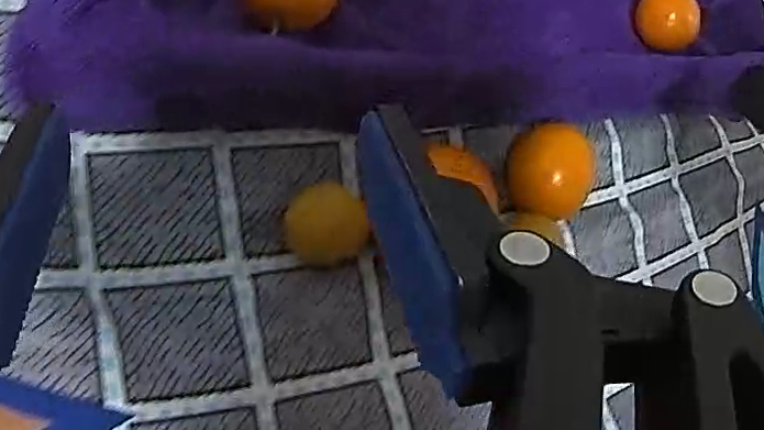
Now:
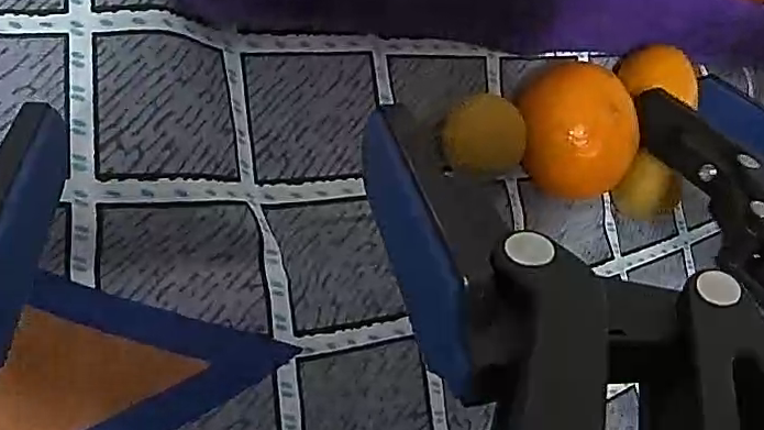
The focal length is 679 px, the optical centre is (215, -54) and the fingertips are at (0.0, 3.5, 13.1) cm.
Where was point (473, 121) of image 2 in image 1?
[311, 212]
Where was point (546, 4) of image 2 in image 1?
[405, 89]
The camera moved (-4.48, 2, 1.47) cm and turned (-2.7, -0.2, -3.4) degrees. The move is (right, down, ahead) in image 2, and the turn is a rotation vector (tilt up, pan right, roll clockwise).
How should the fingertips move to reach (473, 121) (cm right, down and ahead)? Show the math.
Same point in image 1: (311, 212)
Lens distortion: too large to triangulate
Estimated depth ≈ 16.2 cm
Right of the camera ≈ 6.6 cm
Down from the camera ≈ 4.5 cm
From the fingertips = (right, down, depth) − fingertips = (6.6, 4.5, 16.2) − (0.0, 3.5, 13.1) = (6.6, 1.0, 3.1) cm
If I closed now, would that point be between the fingertips? no
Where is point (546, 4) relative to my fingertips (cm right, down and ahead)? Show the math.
Same point in image 1: (405, 89)
Lens distortion: too large to triangulate
Estimated depth ≈ 17.6 cm
Right of the camera ≈ 9.4 cm
Down from the camera ≈ 1.7 cm
From the fingertips = (right, down, depth) − fingertips = (9.4, 1.7, 17.6) − (0.0, 3.5, 13.1) = (9.4, -1.8, 4.5) cm
If I closed now, would that point be between the fingertips? no
